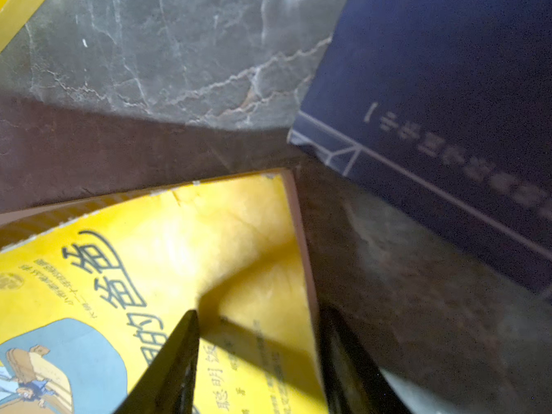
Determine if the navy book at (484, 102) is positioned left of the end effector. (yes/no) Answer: No
